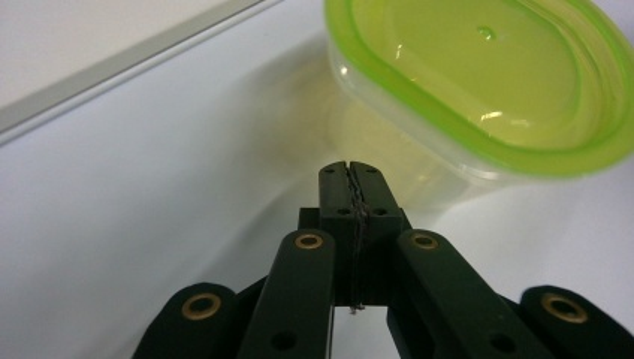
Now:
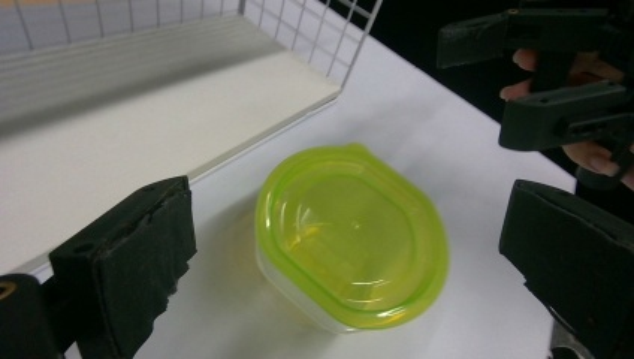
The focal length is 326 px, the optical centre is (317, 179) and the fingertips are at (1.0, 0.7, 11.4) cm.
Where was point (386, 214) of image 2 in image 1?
[528, 27]
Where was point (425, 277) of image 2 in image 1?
[602, 121]
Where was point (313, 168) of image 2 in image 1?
out of view
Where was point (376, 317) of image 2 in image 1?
[536, 161]
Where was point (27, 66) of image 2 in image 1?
out of view
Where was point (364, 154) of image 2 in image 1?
out of view
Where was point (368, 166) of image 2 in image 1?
out of view
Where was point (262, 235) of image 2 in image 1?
[343, 42]
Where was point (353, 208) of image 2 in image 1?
[479, 15]
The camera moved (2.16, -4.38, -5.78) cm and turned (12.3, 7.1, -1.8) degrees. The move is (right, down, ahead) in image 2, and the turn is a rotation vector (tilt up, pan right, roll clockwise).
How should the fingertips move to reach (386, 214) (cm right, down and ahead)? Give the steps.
Same point in image 1: (528, 27)
Lens distortion: small
With the camera's turn undone = (528, 27) rotated by (-12.3, -7.1, 1.8) degrees = (466, 118)
Disparity in y = 118 - 214 = -96 px
Pixels from centre = 118 - 179 = -61 px
Depth = (focal length · move down - pixels from centre · move ahead) / disparity = (326 · (-4.38) - (-61) · (-5.78)) / (-96) = (-1427.88 - 352.58) / (-96) = -1780.46 / (-96) = 18.5 cm
Right of the camera = (x - centre x) · depth / focal length = (386 - 317) · 18.5 / 326 = 3.9 cm
Down from the camera = (y - centre y) · depth / focal length = (214 - 179) · 18.5 / 326 = 2.0 cm
Offset = (right, down, depth) - fingertips = (3.9, 2.0, 18.5) - (1.0, 0.7, 11.4) = (2.9, 1.3, 7.1) cm
Is that point where the fingertips would close? no
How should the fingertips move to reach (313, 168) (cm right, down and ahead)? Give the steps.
Same point in image 1: out of view, so can't triangulate
Estimated depth ≈ 18.7 cm
Right of the camera = (x - centre x) · depth / focal length = (313 - 317) · 18.7 / 326 = -0.2 cm
Down from the camera = (y - centre y) · depth / focal length = (168 - 179) · 18.7 / 326 = -0.6 cm
Offset = (right, down, depth) - fingertips = (-0.2, -0.6, 18.7) - (1.0, 0.7, 11.4) = (-1.2, -1.3, 7.3) cm
Is that point where the fingertips would close? no
